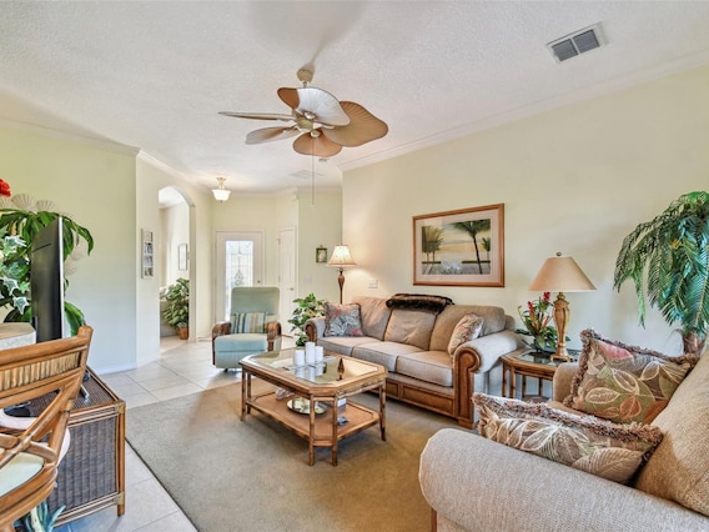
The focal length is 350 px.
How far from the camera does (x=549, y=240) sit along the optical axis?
10.4 feet

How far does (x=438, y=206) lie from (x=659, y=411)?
2.84m

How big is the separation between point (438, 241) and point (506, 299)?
3.16 feet

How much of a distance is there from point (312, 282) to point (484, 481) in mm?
5451

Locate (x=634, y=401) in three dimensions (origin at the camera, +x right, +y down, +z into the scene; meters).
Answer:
(1.29, 0.62, 1.59)

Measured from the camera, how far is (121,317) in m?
4.31

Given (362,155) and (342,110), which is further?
(362,155)

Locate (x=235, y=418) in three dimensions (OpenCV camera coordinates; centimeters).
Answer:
(-101, 130, 295)

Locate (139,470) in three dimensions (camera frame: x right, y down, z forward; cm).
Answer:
(-137, 130, 222)

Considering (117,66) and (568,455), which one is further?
(117,66)

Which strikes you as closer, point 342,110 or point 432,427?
point 342,110

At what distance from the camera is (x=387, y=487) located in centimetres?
204

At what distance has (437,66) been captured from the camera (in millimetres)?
2554

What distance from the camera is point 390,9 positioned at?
1984mm

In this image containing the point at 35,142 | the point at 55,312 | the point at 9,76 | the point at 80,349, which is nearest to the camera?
the point at 80,349

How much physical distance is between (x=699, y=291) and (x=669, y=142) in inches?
55.9

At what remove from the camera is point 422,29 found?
7.08 feet

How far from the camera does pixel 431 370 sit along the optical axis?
299cm

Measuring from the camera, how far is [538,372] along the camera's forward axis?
2.58m

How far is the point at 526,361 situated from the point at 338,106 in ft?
7.58

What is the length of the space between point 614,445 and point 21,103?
15.7ft

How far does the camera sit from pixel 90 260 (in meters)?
4.08

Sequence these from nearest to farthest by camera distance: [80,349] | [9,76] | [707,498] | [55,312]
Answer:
[707,498] → [80,349] → [55,312] → [9,76]
